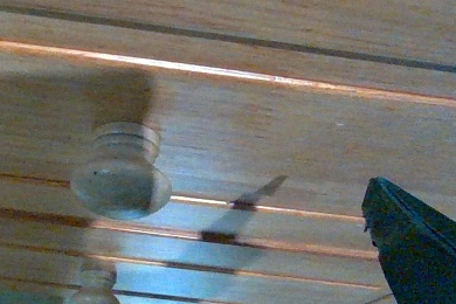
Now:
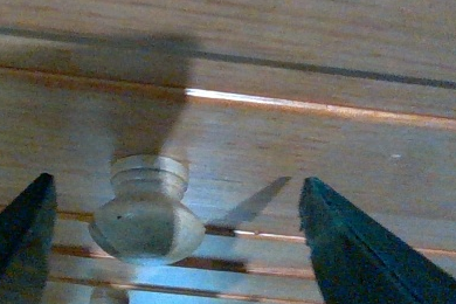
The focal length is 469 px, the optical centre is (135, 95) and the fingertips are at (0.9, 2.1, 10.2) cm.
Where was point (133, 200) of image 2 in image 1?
[108, 158]
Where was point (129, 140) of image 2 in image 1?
[106, 108]
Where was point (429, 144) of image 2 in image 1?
[367, 113]
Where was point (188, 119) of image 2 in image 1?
[155, 89]
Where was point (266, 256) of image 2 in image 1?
[243, 227]
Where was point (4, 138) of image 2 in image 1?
out of view
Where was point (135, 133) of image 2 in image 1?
[110, 102]
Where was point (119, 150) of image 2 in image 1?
[99, 117]
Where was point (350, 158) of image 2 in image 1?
[300, 126]
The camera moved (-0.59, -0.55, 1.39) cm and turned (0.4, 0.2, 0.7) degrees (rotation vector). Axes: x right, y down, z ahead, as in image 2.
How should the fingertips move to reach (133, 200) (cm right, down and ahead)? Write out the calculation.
In image 1: (108, 158)
Lens distortion: small
Without the rotation = (108, 158) rotated by (-0.4, -0.2, -0.7) degrees = (107, 162)
Shift in y = 162 - 200 = -38 px
Pixels from centre = 162 - 95 = 67 px
Depth = (focal length * move down - pixels from centre * move ahead) / shift = (469 * (-0.55) - 67 * 1.39) / (-38) = (-257.95 - 93.13) / (-38) = -351.08 / (-38) = 9.2 cm
Right of the camera = (x - centre x) * depth / focal length = (133 - 135) * 9.2 / 469 = 0.0 cm
Down from the camera = (y - centre y) * depth / focal length = (200 - 95) * 9.2 / 469 = 2.1 cm
From the fingertips = (right, down, depth) - fingertips = (0.0, 2.1, 9.2) - (0.9, 2.1, 10.2) = (-0.9, 0.0, -1.0) cm
Between the fingers? yes
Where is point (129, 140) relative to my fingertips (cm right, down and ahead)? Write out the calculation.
In image 1: (106, 108)
Lens distortion: small
Without the rotation = (106, 108) rotated by (-0.4, -0.2, -0.7) degrees = (105, 112)
Shift in y = 112 - 140 = -28 px
Pixels from centre = 112 - 95 = 17 px
Depth = (focal length * move down - pixels from centre * move ahead) / shift = (469 * (-0.55) - 17 * 1.39) / (-28) = (-257.95 - 23.63) / (-28) = -281.58 / (-28) = 10.1 cm
Right of the camera = (x - centre x) * depth / focal length = (129 - 135) * 10.1 / 469 = -0.1 cm
Down from the camera = (y - centre y) * depth / focal length = (140 - 95) * 10.1 / 469 = 1.0 cm
From the fingertips = (right, down, depth) - fingertips = (-0.1, 1.0, 10.1) - (0.9, 2.1, 10.2) = (-1.0, -1.1, -0.1) cm
Between the fingers? maybe
